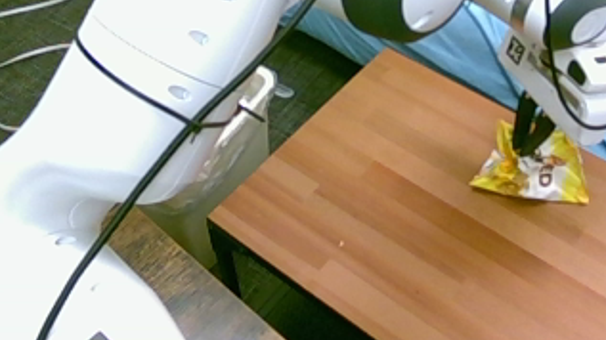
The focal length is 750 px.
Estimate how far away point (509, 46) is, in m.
1.032
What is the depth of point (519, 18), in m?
0.825
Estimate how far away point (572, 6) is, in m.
0.787
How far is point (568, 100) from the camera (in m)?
0.929
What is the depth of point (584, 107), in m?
0.901
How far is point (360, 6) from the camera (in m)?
0.467
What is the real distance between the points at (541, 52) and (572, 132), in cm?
10.6
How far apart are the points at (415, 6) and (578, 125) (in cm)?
53.1
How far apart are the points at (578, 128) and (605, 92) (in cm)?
5.6
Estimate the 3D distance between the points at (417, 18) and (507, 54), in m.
0.603
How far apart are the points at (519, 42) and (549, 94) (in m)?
0.091
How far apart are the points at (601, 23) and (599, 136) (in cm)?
15.8
